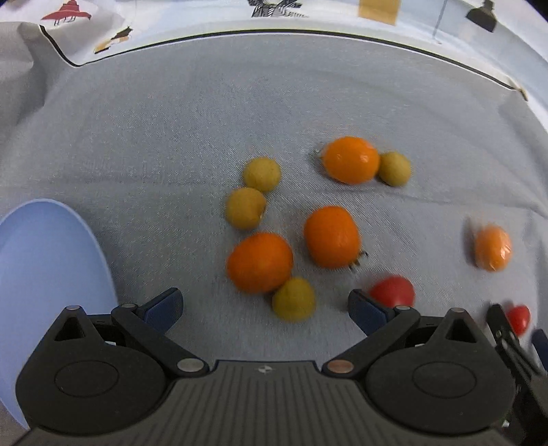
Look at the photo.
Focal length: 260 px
Query: Please compute the straight-line distance between the red tomato seen at (x=392, y=292) and the spot at (x=133, y=169). I need it in centimeters. Reply in plain English.
Result: Straight-line distance, the red tomato seen at (x=392, y=292) to the spot at (x=133, y=169): 20.7 cm.
Query: Locate a yellow-green fruit with one point.
Result: (x=294, y=299)
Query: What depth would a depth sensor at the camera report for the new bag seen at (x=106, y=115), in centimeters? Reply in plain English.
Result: I can't find the new bag in this picture.
